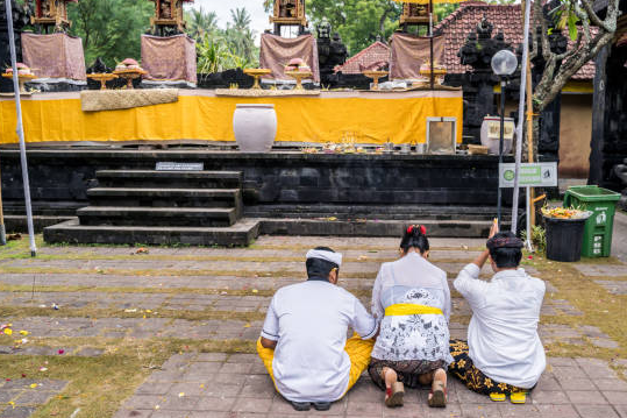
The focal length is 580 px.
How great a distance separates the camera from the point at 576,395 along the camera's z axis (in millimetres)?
4439

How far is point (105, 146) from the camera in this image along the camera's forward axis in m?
12.8

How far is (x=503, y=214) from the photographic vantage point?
35.0 feet

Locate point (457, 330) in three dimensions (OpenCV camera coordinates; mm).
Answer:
(1463, 1227, 5885)

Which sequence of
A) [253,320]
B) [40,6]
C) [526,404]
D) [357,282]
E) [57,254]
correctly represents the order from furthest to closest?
[40,6] → [57,254] → [357,282] → [253,320] → [526,404]

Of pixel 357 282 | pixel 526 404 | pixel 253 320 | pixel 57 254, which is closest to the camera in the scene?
pixel 526 404

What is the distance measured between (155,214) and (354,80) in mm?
10737

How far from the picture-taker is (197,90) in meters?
12.6

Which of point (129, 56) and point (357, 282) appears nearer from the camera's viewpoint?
point (357, 282)

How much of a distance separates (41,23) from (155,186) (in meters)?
15.6

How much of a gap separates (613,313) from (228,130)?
28.4 ft

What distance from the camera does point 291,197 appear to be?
11063mm

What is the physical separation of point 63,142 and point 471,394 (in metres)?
11.0

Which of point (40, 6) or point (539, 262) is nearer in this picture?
point (539, 262)

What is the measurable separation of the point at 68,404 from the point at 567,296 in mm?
5548

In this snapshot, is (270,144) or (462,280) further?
(270,144)

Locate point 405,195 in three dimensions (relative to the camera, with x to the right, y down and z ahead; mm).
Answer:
(1729, -262, 10937)

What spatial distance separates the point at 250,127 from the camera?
11.1 meters

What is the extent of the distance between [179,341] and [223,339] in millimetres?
419

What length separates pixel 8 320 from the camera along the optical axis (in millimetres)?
6206

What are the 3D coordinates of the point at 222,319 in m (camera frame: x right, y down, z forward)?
(-0.97, 1.18, 6.25)

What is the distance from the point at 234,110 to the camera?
12565 millimetres

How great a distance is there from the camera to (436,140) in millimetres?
11500
